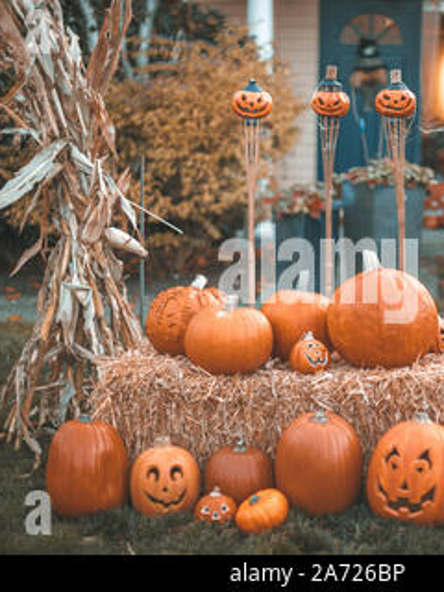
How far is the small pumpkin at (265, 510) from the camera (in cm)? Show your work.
Edges: (236, 510), (289, 510)
Actual size ≈ 18.5 cm
Size in the image = 289 - 236 = 53 px
Focal length ≈ 800 px
Depth = focal length * actual size / size in the image = 800 * 18.5 / 53 = 279.2 cm
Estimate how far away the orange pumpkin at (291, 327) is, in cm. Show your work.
Edges: (287, 289), (287, 360)
Actual size ≈ 29.4 cm
Size in the image = 360 - 289 = 71 px
Depth = focal length * actual size / size in the image = 800 * 29.4 / 71 = 331.3 cm
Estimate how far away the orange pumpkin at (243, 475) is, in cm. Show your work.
Edges: (203, 472), (272, 472)
Actual size ≈ 25.8 cm
Size in the image = 272 - 203 = 69 px
Depth = focal length * actual size / size in the image = 800 * 25.8 / 69 = 299.1 cm
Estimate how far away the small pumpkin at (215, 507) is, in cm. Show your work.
Edges: (194, 507), (236, 507)
Actual size ≈ 15.0 cm
Size in the image = 236 - 194 = 42 px
Depth = focal length * actual size / size in the image = 800 * 15.0 / 42 = 285.7 cm
